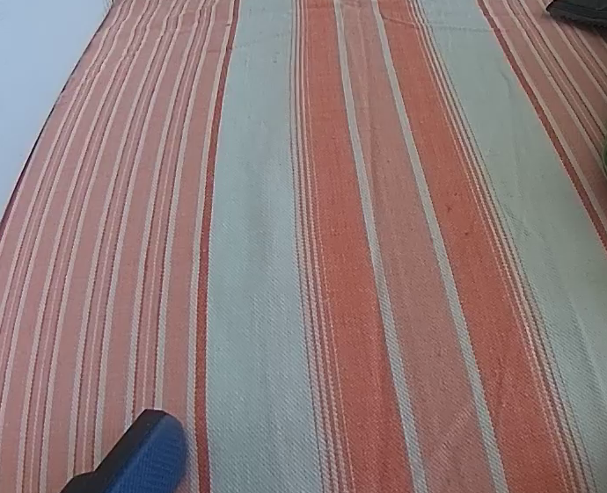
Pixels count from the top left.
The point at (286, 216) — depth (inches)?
6 inches
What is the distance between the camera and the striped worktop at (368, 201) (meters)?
0.15 meters
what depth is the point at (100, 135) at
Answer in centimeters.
19 centimeters
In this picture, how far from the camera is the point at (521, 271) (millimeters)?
128 millimeters
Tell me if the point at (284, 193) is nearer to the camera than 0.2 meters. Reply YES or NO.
YES
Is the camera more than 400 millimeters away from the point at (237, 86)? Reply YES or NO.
NO
